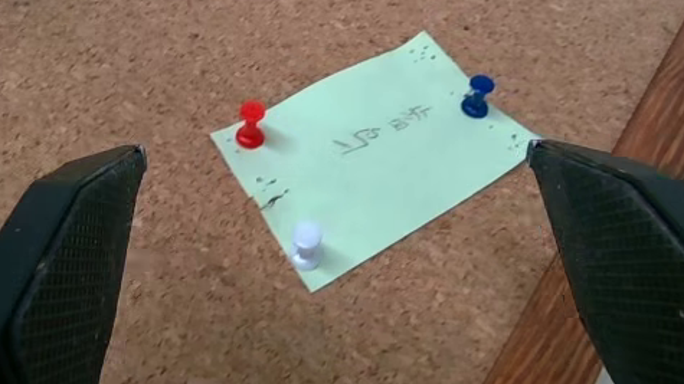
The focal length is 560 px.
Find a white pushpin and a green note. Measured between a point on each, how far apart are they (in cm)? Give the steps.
White pushpin: at (306, 243), depth: about 12.3 cm
Green note: at (375, 153), depth: about 15.1 cm
Difference across the image: about 2.6 cm
Depth difference = 15.1 - 12.3 = 2.8 cm
Distance = sqrt(difference across the image^2 + depth difference^2) = sqrt(2.6^2 + 2.8^2) = 3.8 cm
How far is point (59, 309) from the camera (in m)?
0.066
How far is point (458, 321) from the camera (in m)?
0.125
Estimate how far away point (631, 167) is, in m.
0.080
